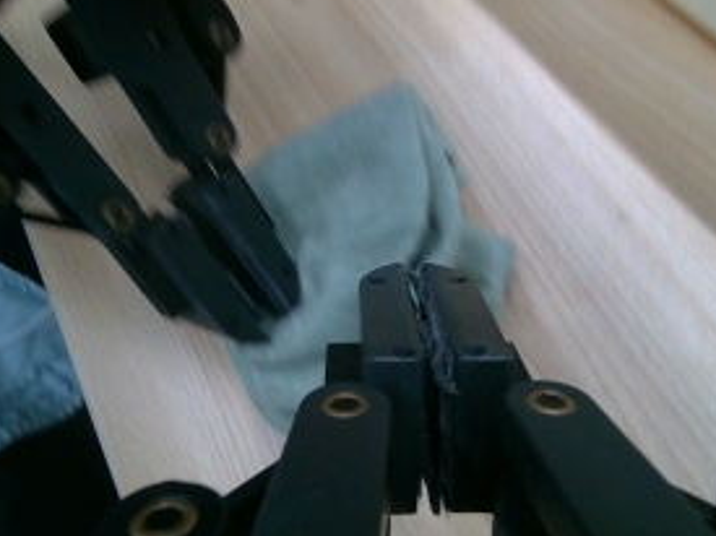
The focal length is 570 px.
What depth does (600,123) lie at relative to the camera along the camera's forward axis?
171 millimetres

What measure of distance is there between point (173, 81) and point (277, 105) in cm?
7.4

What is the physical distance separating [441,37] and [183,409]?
0.482 ft

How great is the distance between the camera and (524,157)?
0.17 meters

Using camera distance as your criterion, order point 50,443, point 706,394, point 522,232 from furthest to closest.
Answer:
point 50,443 → point 522,232 → point 706,394

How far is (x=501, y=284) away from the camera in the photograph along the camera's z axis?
0.16 m

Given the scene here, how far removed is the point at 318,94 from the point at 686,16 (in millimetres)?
119

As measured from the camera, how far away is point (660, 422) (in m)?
0.14

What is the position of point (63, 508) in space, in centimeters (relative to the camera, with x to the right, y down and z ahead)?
(-12.3, 10.1, 23.6)

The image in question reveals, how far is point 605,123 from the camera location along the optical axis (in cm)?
17.1

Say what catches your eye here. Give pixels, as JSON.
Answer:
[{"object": "cloth", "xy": [373, 193]}]

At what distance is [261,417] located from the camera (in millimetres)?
156

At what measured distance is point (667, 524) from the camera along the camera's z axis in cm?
4.4

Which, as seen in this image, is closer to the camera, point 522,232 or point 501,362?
point 501,362

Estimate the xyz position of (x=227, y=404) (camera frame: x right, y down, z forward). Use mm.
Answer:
(-37, 39, 160)

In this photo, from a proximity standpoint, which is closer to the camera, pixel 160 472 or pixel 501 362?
pixel 501 362

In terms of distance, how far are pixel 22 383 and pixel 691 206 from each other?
30.3 centimetres

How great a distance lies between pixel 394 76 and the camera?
19.2 cm
